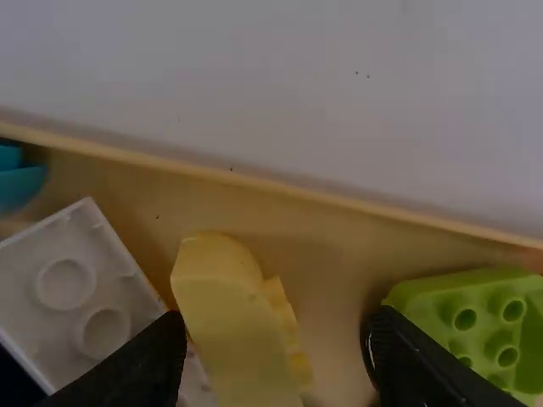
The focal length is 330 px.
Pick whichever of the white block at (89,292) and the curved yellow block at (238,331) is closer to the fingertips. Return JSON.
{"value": "curved yellow block"}
